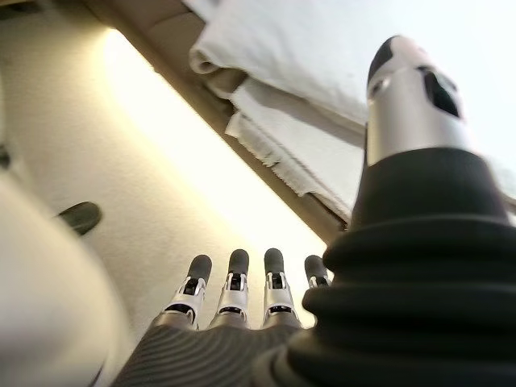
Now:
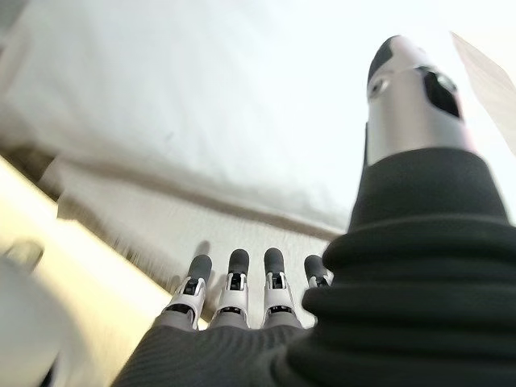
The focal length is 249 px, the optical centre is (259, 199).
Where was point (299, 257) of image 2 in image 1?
hidden
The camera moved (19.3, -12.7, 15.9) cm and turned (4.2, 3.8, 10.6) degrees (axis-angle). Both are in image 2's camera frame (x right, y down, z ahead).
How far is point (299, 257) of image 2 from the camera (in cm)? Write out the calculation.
In image 1: hidden, so can't triangulate
Estimated depth: about 35.5 cm
